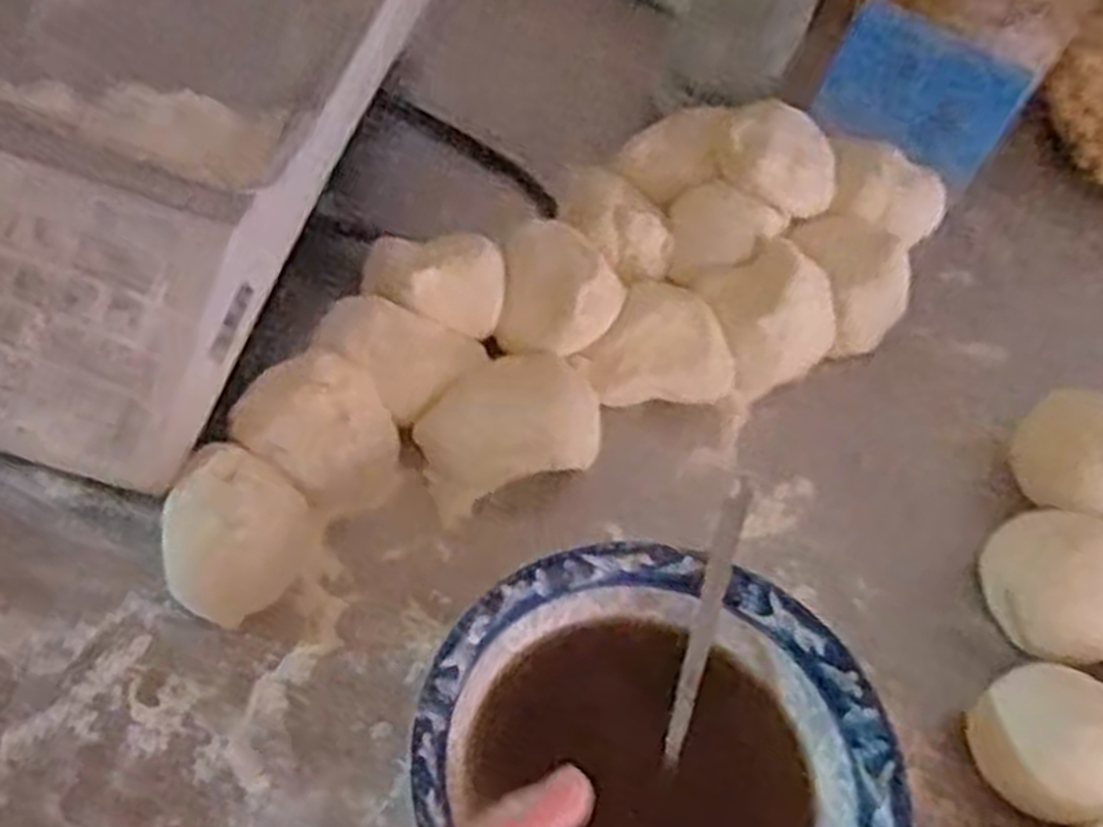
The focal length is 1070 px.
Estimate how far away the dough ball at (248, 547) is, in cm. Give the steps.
Endpoints: (278, 471), (184, 611)
Real size ≈ 7.1 cm
Size in pixels = √((278 - 184)² + (611 - 471)²) = 169 px
Depth = focal length · real size / size in pixels = 1070 · 7.1 / 169 = 45.0 cm
